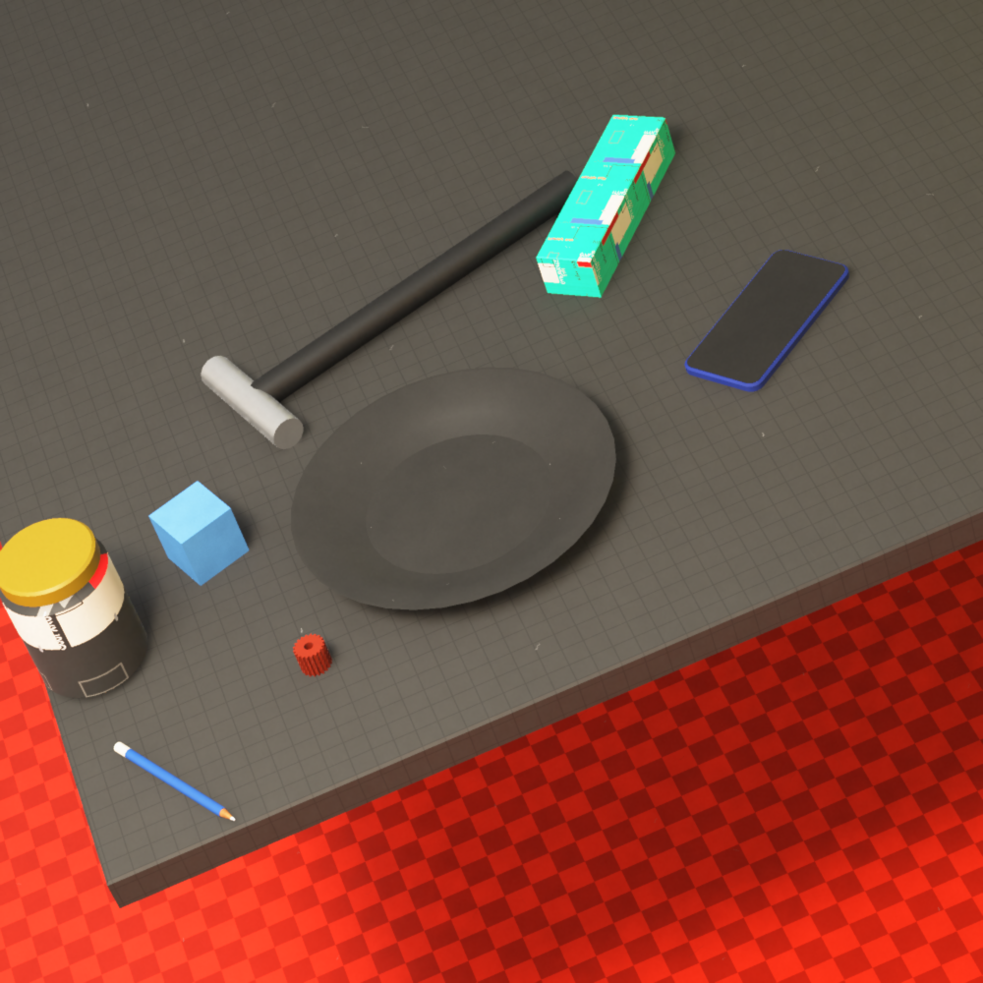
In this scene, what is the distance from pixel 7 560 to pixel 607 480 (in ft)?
1.42

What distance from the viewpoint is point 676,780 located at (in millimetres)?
3103

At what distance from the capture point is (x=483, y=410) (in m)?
2.46

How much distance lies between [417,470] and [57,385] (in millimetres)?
355

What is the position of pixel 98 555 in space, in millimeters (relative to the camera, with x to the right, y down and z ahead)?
(-279, 46, 2314)

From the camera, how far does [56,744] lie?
334.9 cm

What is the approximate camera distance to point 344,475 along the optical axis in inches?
96.25

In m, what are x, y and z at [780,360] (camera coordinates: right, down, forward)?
(0.215, -0.098, 2.424)

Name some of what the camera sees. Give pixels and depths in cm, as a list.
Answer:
- jar [71,607]: 229.8 cm
- box [606,205]: 254.9 cm

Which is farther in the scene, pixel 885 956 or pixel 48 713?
pixel 48 713

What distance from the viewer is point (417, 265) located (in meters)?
2.62

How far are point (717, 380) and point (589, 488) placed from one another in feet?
0.46

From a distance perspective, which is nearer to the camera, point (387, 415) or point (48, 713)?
point (387, 415)

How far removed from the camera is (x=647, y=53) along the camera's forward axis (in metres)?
2.74

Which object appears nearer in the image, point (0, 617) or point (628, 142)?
point (628, 142)

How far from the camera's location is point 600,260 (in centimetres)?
252.4

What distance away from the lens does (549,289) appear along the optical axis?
254.9cm

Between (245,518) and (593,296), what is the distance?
325mm
